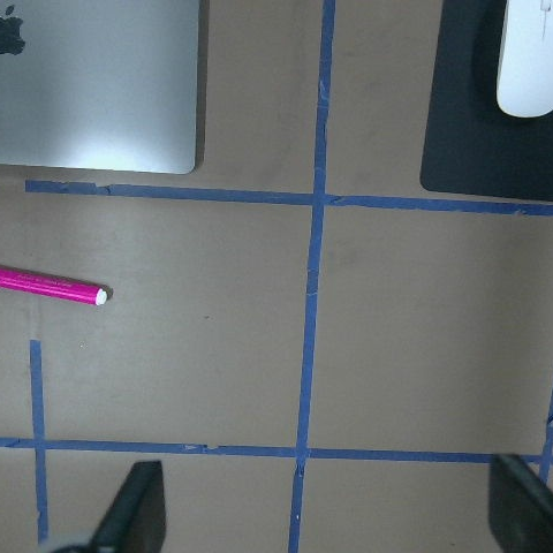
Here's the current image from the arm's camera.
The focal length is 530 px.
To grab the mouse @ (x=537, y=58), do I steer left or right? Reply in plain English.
The side of the gripper that the mouse @ (x=537, y=58) is on is the right.
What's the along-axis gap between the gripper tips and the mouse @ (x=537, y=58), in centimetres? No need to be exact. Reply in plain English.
Projected onto the approach axis, the distance from the fingertips to the mouse @ (x=537, y=58) comes to 28cm.
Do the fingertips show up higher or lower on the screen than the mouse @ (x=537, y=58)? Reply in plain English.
The fingertips are lower in the 2D image.
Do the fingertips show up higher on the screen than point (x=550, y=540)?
Yes.
